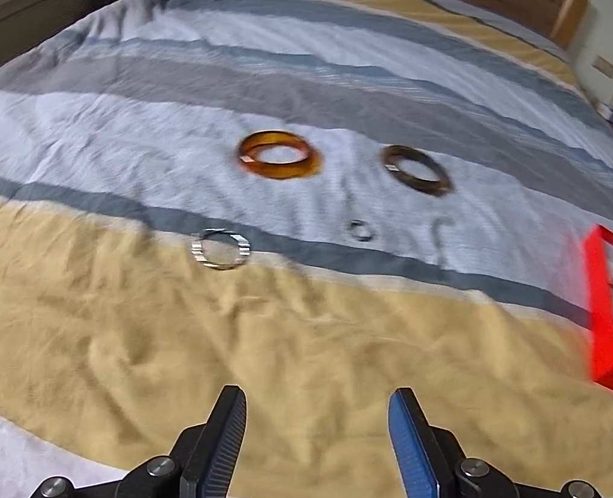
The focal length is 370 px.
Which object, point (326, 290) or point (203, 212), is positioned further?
point (203, 212)

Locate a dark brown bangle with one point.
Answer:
[416,177]

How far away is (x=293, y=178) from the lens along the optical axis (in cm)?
33.7

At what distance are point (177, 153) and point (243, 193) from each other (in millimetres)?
88

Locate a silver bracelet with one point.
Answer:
[221,249]

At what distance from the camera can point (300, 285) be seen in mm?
262

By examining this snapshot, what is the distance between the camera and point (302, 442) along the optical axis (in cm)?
18.6

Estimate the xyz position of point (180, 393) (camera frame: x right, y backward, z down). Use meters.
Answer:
(-0.074, -0.195, 0.082)

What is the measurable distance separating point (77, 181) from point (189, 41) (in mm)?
442

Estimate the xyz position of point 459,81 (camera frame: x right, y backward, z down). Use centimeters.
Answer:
(31.0, -67.1, -35.8)

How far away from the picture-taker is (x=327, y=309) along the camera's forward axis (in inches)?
9.90

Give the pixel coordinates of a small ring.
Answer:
(360, 231)

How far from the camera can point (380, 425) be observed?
0.641 ft

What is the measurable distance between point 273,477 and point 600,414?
0.264m

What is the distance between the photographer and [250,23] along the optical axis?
0.715m

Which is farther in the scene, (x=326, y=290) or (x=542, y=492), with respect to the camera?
(x=326, y=290)

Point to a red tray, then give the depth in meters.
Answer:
(610, 372), 0.231 meters

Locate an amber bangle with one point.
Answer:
[279,162]

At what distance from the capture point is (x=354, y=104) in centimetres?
47.4

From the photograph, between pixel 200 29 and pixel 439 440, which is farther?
pixel 200 29

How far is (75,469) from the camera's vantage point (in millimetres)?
147

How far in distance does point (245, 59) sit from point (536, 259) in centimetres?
50.8
